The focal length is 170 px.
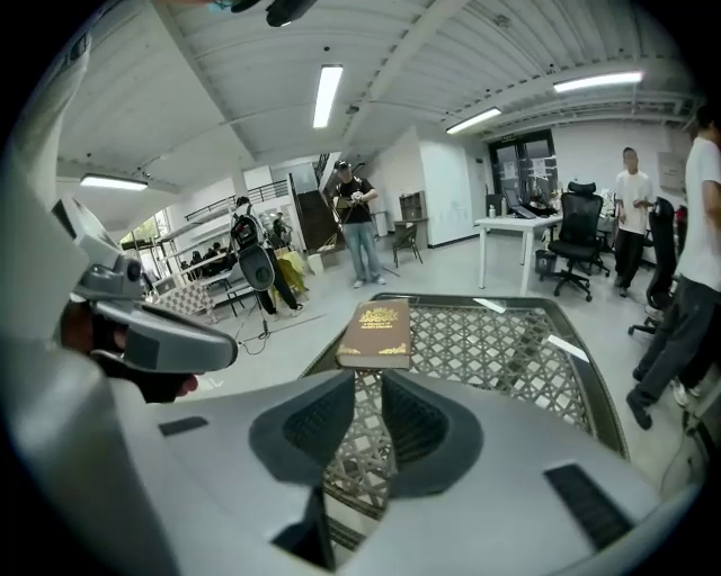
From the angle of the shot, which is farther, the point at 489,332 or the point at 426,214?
the point at 426,214

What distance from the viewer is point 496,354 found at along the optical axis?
0.300 m

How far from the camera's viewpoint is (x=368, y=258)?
2341 millimetres

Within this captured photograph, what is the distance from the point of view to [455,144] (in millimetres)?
3054

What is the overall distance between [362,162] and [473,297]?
5823 millimetres

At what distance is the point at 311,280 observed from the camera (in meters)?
3.209

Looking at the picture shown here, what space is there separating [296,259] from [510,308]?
2331 millimetres

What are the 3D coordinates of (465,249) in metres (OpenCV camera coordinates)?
(2.059, -0.795, 3.216)

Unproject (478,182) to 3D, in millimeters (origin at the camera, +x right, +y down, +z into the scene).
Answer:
(2908, -2736, 3572)

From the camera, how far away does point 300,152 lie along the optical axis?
297.7 cm

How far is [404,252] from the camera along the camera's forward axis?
377.8 centimetres

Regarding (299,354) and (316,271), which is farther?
(316,271)

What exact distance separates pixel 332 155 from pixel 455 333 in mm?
5196

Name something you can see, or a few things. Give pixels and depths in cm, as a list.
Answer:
- table (389,326): 38.8 cm

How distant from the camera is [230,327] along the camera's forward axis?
204.6 centimetres

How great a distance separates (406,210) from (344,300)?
3040mm

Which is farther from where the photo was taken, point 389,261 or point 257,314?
point 389,261

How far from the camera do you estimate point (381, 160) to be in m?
4.178
